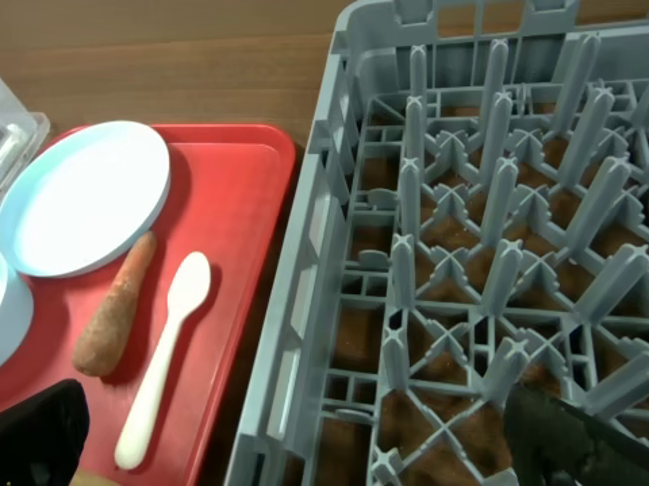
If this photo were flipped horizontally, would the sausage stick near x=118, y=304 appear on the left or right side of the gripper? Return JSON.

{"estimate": "right"}

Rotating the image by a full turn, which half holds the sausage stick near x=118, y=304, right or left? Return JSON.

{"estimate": "left"}

